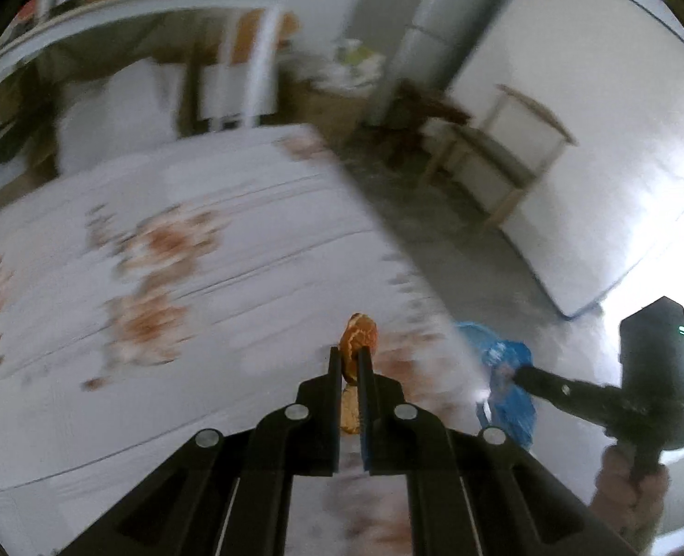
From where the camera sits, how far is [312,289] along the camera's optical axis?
0.831 ft

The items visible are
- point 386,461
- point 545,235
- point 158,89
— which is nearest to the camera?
point 386,461

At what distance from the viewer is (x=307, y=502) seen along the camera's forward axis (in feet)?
0.492

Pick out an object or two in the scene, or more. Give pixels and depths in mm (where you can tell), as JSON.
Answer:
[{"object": "white shelf", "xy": [135, 3]}, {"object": "big table", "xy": [233, 235], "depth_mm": 263}, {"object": "wooden chair", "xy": [506, 147]}, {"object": "gray floor", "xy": [442, 218], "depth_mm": 1269}, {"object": "blue wrapper", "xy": [506, 375], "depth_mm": 171}]

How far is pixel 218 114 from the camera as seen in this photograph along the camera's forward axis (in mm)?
978

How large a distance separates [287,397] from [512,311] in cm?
115.2

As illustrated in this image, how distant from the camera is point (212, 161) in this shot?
12.56 inches

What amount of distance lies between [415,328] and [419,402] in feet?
0.234

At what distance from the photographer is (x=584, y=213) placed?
0.962 metres

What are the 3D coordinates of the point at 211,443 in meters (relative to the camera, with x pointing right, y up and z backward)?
(-0.036, -0.045, -0.063)

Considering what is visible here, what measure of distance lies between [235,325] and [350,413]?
4.38 inches

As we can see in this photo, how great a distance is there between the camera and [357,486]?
0.165 m

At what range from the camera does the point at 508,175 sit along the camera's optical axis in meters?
0.888

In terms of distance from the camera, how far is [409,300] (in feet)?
0.911

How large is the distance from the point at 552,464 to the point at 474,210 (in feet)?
4.315

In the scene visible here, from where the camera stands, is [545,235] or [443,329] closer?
[443,329]

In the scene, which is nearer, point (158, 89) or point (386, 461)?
point (386, 461)

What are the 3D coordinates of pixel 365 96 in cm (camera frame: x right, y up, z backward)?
(12.9, 101.1, -136.2)
